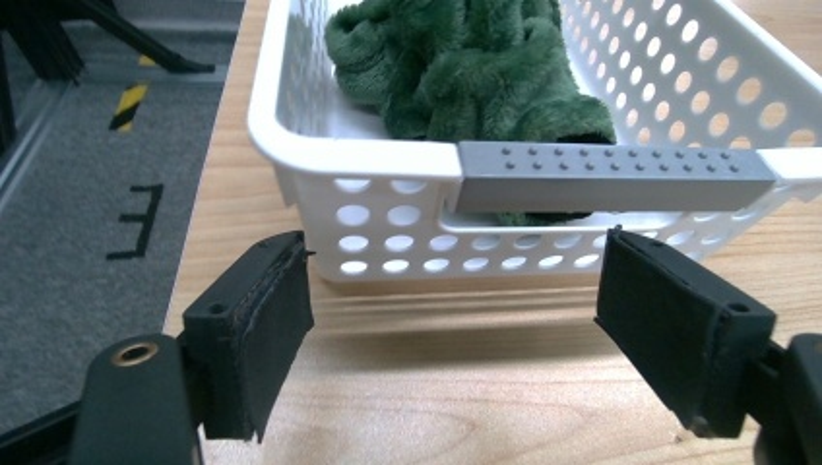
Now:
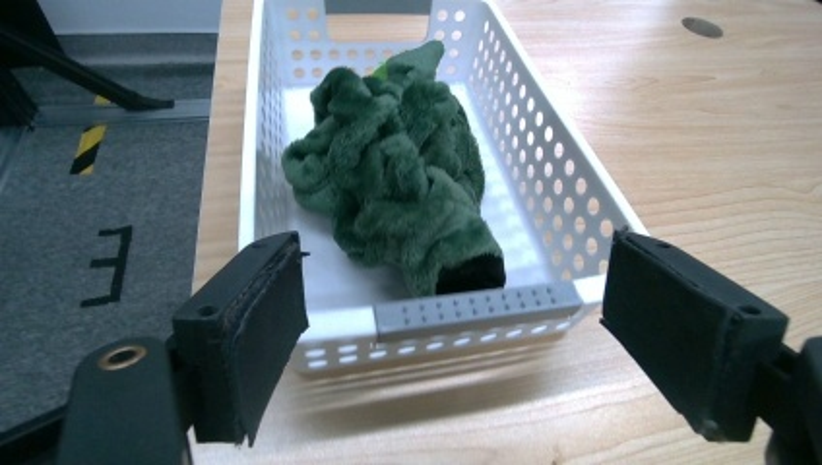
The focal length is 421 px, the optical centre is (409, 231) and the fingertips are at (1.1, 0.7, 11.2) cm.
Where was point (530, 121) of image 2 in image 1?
[642, 8]
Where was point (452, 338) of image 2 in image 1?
[542, 252]
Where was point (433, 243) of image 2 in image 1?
[530, 108]
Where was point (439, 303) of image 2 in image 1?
[558, 150]
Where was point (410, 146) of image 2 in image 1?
out of view
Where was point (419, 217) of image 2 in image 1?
[517, 62]
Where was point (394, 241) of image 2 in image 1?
[473, 106]
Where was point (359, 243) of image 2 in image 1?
[421, 120]
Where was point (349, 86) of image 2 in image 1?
out of view
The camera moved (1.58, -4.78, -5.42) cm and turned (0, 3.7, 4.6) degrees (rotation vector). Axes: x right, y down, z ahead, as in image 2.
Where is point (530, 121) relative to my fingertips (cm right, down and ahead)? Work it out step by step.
Same point in image 1: (642, 8)
Lens distortion: small
Corrected for the turn = (642, 8) rotated by (0, -3.7, -4.6) degrees = (590, -1)
Disparity in y = -1 − 121 = -122 px
Pixels from centre = -1 − 231 = -232 px
Depth = (focal length × move down − pixels from centre × move ahead) ÷ disparity = (421 × (-4.78) − (-232) × (-5.42)) ÷ (-122) = (-2012.38 − 1257.44) ÷ (-122) = -3269.82 ÷ (-122) = 26.8 cm
Right of the camera = (x − centre x) × depth ÷ focal length = (530 − 409) × 26.8 ÷ 421 = 7.7 cm
Down from the camera = (y − centre y) × depth ÷ focal length = (121 − 231) × 26.8 ÷ 421 = -7.0 cm
Offset = (right, down, depth) − fingertips = (7.7, -7.0, 26.8) − (1.1, 0.7, 11.2) = (6.6, -7.7, 15.6) cm
Would the fingertips close on that exact spot? no
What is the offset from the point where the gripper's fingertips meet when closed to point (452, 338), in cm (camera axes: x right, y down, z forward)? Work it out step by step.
Same point in image 1: (542, 252)
Lens distortion: small
Corrected for the turn = (542, 252) rotated by (0, -3.7, -4.6) degrees = (514, 242)
Disparity in y = 242 − 338 = -96 px
Pixels from centre = 242 − 231 = 11 px
Depth = (focal length × move down − pixels from centre × move ahead) ÷ disparity = (421 × (-4.78) − 11 × (-5.42)) ÷ (-96) = (-2012.38 − (-59.62)) ÷ (-96) = -1952.76 ÷ (-96) = 20.3 cm
Right of the camera = (x − centre x) × depth ÷ focal length = (452 − 409) × 20.3 ÷ 421 = 2.1 cm
Down from the camera = (y − centre y) × depth ÷ focal length = (338 − 231) × 20.3 ÷ 421 = 5.2 cm
Offset = (right, down, depth) − fingertips = (2.1, 5.2, 20.3) − (1.1, 0.7, 11.2) = (1.0, 4.5, 9.1) cm
Would the fingertips close on that exact spot? no
